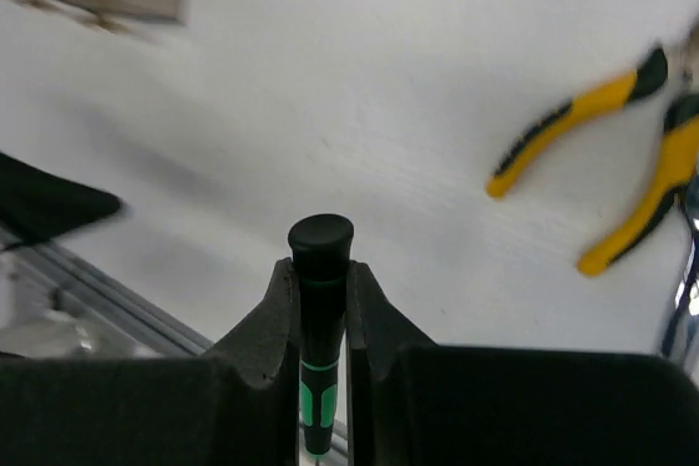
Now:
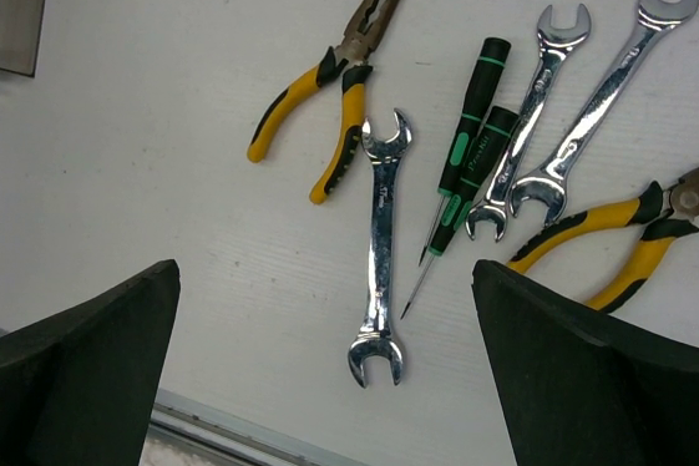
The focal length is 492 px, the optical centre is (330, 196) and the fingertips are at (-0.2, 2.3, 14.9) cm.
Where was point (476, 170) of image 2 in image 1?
out of view
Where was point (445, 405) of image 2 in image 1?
out of view
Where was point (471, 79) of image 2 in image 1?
out of view
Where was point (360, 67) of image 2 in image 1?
out of view
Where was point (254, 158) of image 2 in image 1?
[495, 193]
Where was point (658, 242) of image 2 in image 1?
out of view
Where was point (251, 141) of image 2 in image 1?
[495, 169]
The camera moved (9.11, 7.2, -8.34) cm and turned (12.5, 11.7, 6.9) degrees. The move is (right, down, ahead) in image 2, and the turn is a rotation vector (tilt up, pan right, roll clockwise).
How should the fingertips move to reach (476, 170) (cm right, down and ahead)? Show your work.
In image 1: out of view, so can't triangulate
Estimated depth ≈ 29.1 cm
Right of the camera = (x - centre x) * depth / focal length = (476 - 330) * 29.1 / 492 = 8.6 cm
Down from the camera = (y - centre y) * depth / focal length = (170 - 196) * 29.1 / 492 = -1.5 cm
From the fingertips = (right, down, depth) - fingertips = (8.6, -1.5, 29.1) - (-0.2, 2.3, 14.9) = (8.8, -3.8, 14.2) cm
If I closed now, would that point be between the fingertips? no
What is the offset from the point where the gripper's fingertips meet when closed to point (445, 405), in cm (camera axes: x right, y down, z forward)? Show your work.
In image 1: out of view, so can't triangulate
Estimated depth ≈ 31.1 cm
Right of the camera ≈ 7.4 cm
Down from the camera ≈ 13.3 cm
From the fingertips = (right, down, depth) - fingertips = (7.4, 13.3, 31.1) - (-0.2, 2.3, 14.9) = (7.6, 11.0, 16.2) cm
If I closed now, would that point be between the fingertips? no
